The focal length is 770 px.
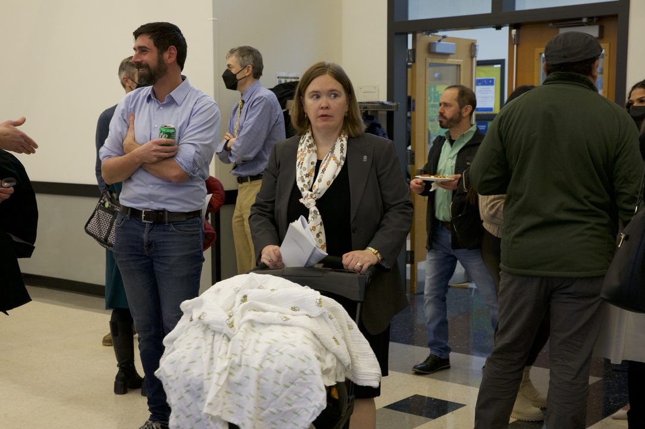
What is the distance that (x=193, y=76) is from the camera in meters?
6.21

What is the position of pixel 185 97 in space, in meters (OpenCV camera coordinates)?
(-0.63, -0.55, 3.58)

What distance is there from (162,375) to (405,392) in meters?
2.46

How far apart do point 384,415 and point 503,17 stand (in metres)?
3.65

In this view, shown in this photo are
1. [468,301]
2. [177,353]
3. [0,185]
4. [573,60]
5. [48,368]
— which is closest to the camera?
[177,353]

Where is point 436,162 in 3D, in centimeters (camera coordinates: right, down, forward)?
(73, -33, 494)

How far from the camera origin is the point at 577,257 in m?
2.97

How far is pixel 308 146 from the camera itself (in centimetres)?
298

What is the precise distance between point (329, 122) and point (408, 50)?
429 cm

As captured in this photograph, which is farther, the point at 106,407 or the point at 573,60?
the point at 106,407

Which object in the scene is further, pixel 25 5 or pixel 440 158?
pixel 25 5

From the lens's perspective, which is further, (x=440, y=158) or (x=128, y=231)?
(x=440, y=158)

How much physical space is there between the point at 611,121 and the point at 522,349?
3.26 feet

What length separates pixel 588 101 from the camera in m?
2.98

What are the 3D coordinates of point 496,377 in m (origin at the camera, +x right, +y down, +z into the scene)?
(0.73, 0.69, 3.24)

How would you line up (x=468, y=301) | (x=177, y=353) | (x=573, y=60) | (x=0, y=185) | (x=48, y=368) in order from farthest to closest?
(x=468, y=301) → (x=48, y=368) → (x=0, y=185) → (x=573, y=60) → (x=177, y=353)

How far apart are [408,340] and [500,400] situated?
88.8 inches

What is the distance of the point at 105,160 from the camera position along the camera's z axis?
3531 mm

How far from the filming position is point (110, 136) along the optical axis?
142 inches

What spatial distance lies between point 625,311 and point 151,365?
2.12 meters

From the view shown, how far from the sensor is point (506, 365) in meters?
3.22

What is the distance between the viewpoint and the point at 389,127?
6.83 m

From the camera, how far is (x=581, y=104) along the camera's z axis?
297 centimetres
